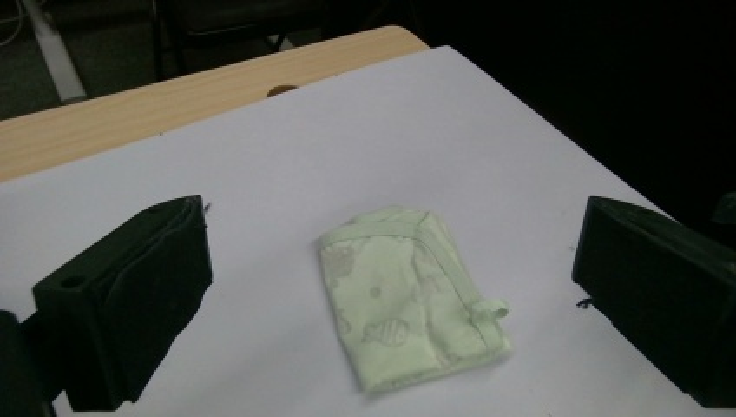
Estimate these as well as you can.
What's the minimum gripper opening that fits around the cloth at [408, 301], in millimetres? roughly 106 mm
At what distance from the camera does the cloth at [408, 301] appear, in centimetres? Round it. Around 27 cm.
